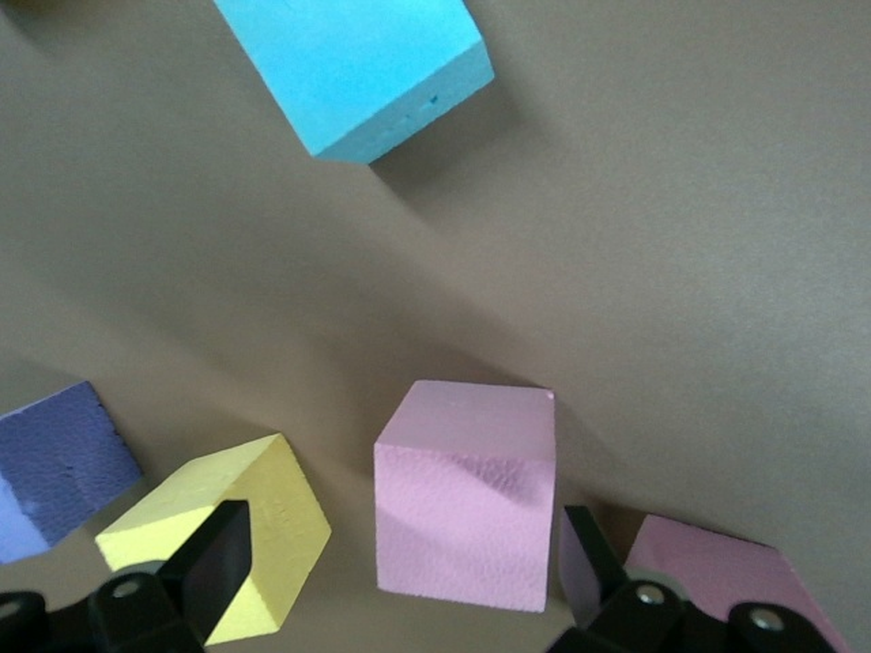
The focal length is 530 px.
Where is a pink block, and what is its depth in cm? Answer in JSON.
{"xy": [464, 452], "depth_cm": 16.9}
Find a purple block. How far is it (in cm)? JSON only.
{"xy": [68, 465], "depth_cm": 23.9}
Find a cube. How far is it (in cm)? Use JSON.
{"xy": [358, 74], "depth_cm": 14.7}
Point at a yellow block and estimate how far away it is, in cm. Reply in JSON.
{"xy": [259, 472], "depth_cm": 22.7}
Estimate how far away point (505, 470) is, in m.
0.167
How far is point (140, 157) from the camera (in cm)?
22.7
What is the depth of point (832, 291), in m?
0.195
